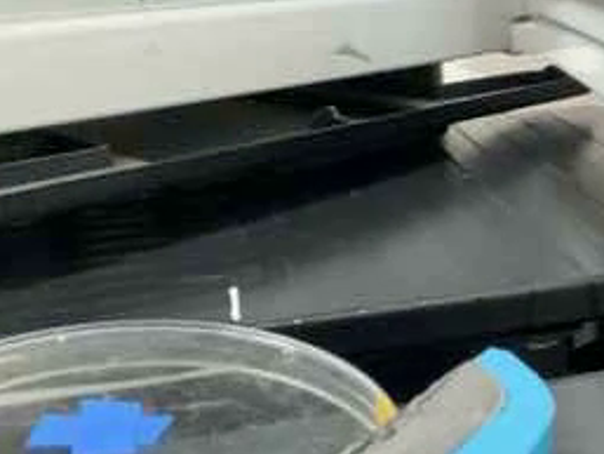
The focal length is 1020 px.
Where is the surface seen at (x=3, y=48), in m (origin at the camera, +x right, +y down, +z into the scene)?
(-0.097, -0.059, 0.363)

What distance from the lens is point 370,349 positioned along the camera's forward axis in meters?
0.28

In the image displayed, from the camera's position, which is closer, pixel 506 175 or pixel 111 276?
pixel 111 276

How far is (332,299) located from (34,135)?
0.524 feet

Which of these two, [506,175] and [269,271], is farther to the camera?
[506,175]

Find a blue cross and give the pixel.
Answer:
[97,429]

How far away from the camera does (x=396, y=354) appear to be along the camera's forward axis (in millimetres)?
286

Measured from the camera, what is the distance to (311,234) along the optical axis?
358 mm

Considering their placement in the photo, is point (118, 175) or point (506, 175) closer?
point (118, 175)

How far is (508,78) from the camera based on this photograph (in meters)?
0.51

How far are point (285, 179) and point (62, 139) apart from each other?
0.281 ft

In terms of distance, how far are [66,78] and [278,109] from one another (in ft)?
0.35

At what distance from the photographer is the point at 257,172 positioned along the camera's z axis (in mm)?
399

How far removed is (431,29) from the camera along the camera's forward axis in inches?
18.86

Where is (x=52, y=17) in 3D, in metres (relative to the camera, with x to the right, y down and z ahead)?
(-0.086, -0.073, 0.384)

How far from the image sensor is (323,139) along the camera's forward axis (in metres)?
0.40

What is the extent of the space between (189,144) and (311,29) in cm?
7.5

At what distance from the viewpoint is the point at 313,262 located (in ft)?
1.08
